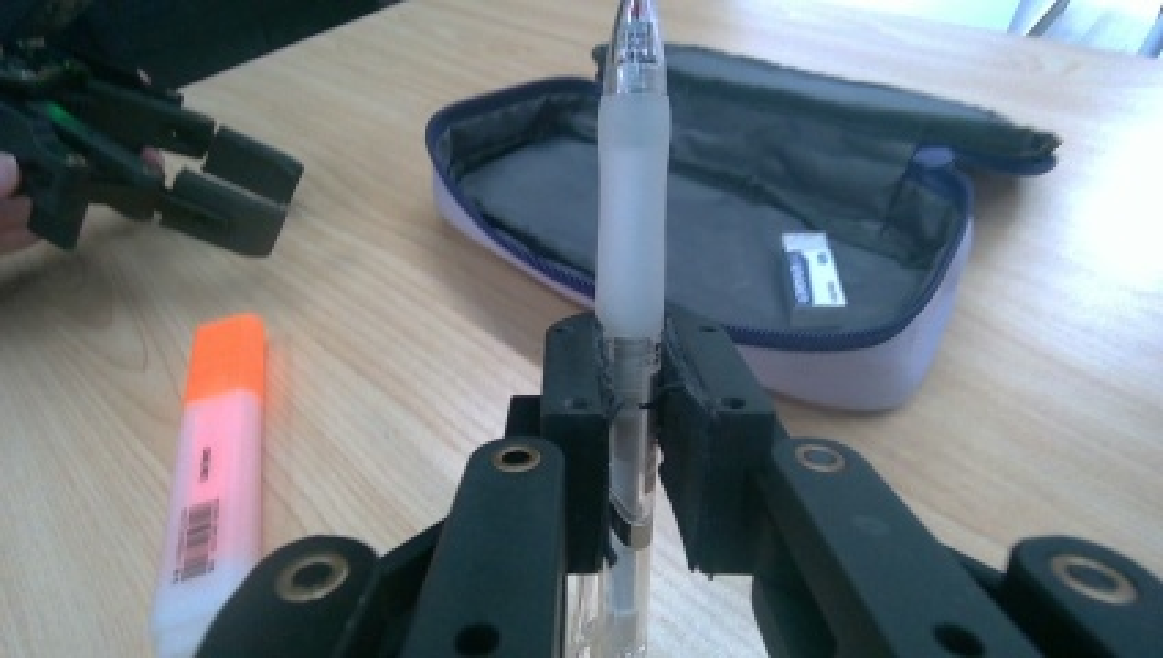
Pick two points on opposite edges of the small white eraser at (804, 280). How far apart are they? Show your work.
Actual size: about 2.0 cm
Edges: (785, 284), (839, 273)
Size in pixels = sqrt((839 - 785)^2 + (284 - 273)^2) = 55 px
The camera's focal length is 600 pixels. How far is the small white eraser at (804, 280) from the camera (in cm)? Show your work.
Depth = focal length * actual size / size in pixels = 600 * 2.0 / 55 = 21.8 cm
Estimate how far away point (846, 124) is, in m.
0.248
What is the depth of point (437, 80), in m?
0.399
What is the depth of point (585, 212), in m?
0.269
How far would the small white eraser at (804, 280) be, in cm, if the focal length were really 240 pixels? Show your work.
Depth = focal length * actual size / size in pixels = 240 * 2.0 / 55 = 8.7 cm
